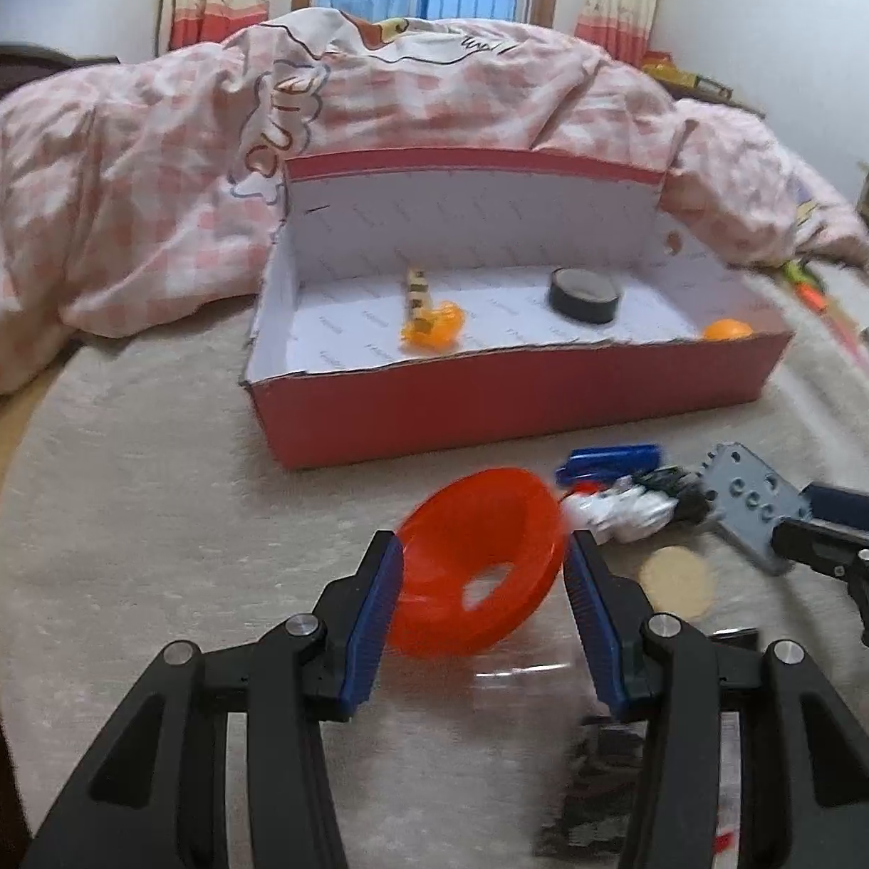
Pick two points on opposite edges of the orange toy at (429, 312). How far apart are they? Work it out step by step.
Physical size ≈ 3.2 cm
Edges: (406, 310), (465, 317)
Apparent size = sqrt((465 - 406)^2 + (317 - 310)^2) = 59 px
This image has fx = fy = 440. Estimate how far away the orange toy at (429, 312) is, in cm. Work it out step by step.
Depth = focal length * physical size / apparent size = 440 * 3.2 / 59 = 23.9 cm
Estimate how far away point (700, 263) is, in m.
0.270
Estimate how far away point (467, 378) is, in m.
0.160
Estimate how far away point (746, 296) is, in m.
0.235
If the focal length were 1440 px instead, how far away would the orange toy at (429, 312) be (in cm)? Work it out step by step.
Depth = focal length * physical size / apparent size = 1440 * 3.2 / 59 = 78.1 cm
